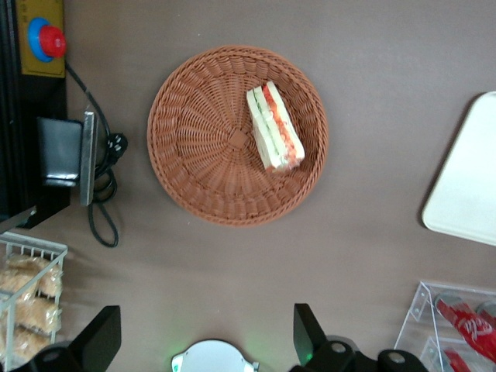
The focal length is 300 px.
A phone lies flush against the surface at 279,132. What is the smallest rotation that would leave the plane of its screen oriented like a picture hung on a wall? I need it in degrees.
Around 50°.
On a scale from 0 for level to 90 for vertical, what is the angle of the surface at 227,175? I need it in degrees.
Around 2°.
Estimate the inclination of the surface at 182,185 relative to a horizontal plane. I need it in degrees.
Around 49°.
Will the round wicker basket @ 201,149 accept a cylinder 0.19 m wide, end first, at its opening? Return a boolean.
True
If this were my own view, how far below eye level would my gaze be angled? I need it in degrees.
Around 74°.
